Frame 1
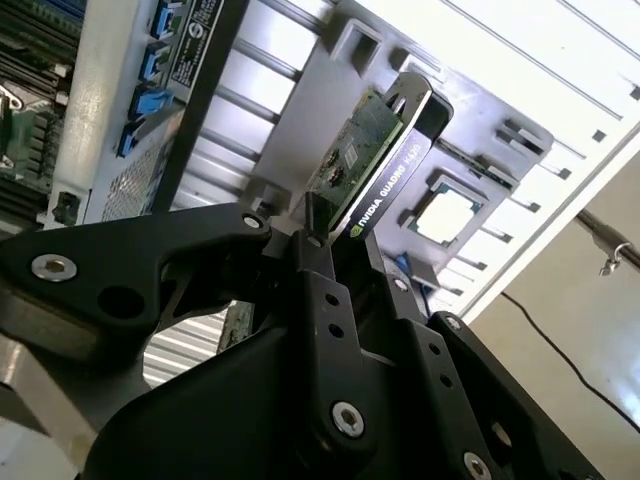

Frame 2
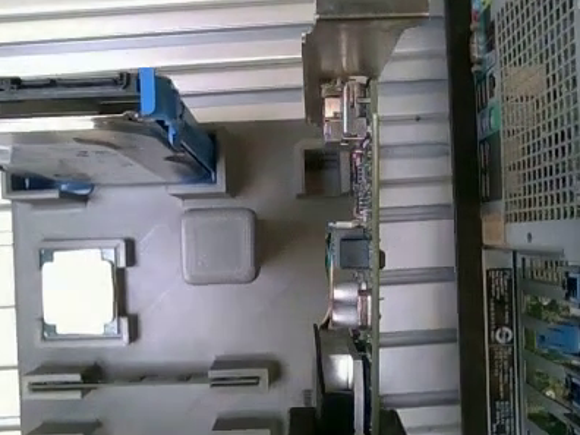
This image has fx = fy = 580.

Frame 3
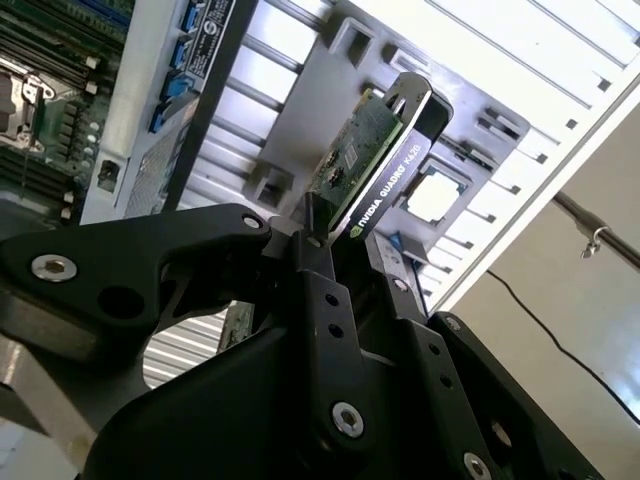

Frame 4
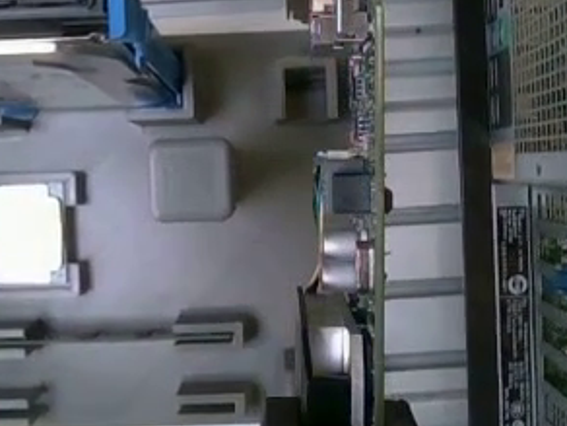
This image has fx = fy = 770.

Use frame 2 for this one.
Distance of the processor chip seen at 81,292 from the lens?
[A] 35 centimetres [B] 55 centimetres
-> A
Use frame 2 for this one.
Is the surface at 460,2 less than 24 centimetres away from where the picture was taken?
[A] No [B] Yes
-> A
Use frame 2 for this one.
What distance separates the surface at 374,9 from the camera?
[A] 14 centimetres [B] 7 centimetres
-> A
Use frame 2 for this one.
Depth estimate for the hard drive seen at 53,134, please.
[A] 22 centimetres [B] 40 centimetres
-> A
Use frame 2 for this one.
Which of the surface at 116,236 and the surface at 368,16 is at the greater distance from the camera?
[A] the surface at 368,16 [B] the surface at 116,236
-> B
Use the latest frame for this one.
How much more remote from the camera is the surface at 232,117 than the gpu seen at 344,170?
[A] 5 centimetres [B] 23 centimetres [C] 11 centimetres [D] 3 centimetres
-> B
